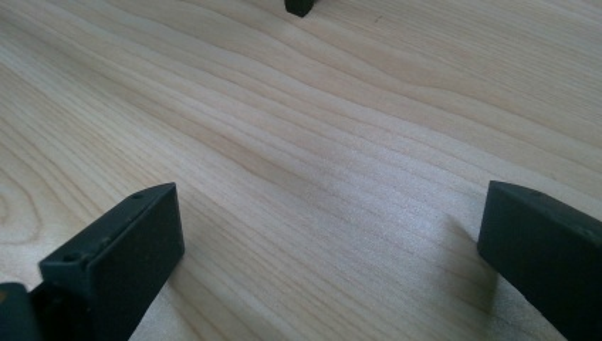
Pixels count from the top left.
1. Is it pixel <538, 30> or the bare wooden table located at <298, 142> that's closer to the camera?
The bare wooden table located at <298, 142>.
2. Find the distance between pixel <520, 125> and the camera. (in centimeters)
About 11.6 cm.
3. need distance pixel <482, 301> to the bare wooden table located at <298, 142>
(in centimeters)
About 7.6 cm.
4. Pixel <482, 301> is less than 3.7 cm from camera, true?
Nope.
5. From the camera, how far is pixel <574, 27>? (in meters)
About 0.140 m.
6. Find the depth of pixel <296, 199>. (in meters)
About 0.104 m.
